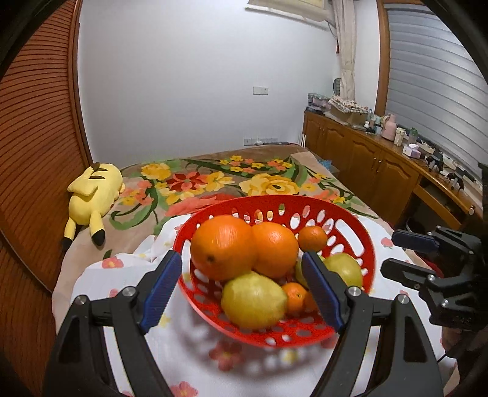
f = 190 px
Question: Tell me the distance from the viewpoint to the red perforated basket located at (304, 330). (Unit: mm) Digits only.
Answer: 165

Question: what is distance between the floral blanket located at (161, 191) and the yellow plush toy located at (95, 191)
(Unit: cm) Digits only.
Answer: 37.9

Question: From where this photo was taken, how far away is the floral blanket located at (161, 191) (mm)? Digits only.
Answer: 960

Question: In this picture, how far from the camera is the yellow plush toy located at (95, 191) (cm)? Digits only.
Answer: 64.9

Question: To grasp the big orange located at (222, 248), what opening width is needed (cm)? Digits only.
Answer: 7.1

